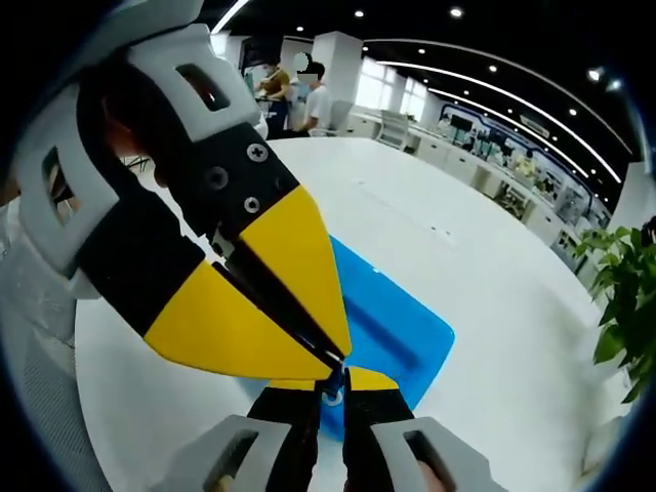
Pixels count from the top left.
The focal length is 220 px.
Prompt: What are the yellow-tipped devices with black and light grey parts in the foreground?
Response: They are grippers with yellow fingertips.

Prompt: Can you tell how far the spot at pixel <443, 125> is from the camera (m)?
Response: I'd say 3.49 m.

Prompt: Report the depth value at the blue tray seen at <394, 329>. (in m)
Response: The camera is 0.19 m from the blue tray seen at <394, 329>.

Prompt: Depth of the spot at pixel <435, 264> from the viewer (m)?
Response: Looks like 0.30 m.

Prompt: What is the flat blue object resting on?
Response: The white table

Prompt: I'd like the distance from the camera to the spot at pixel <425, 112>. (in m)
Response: Depth: 4.20 m.

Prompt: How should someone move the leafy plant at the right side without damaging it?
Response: Hold it by its base or pot rather than pulling on the leaves.

